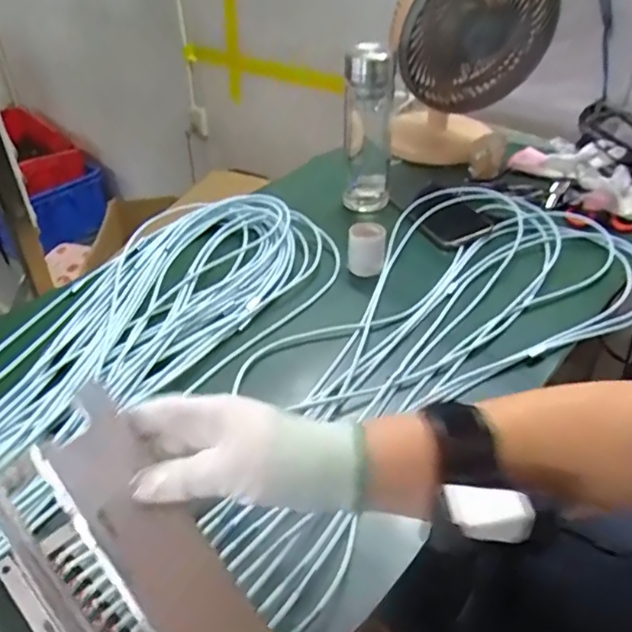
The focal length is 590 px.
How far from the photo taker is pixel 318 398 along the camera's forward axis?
0.544m

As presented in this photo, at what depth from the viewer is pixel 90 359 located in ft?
1.895

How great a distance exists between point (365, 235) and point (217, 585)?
0.442m

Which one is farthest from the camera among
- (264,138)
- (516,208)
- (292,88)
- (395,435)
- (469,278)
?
(264,138)

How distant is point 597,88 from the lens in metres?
1.138

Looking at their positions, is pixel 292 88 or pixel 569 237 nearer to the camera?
pixel 569 237

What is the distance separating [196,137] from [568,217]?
1.382 metres

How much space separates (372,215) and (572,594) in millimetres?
557

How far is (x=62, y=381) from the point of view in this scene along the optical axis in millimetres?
560

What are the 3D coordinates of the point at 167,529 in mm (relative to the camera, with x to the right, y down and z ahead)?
(-89, 128, 356)

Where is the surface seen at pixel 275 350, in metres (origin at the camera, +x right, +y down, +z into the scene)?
(-0.042, 0.036, 0.616)

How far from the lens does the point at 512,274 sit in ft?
2.387

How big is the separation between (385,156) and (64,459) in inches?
25.24

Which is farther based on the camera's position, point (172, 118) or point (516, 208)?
point (172, 118)

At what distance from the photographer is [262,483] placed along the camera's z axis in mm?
323

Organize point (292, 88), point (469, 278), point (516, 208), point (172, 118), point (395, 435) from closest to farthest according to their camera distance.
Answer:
point (395, 435), point (469, 278), point (516, 208), point (292, 88), point (172, 118)

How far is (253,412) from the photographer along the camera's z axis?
0.336 m

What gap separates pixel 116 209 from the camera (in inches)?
75.79

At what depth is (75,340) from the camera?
1.998 ft

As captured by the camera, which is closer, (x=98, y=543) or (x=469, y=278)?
(x=98, y=543)

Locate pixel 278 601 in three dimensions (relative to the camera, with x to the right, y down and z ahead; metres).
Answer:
(-0.025, 0.192, 0.400)

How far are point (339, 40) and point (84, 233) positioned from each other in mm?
1331

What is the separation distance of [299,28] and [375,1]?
1.028 feet
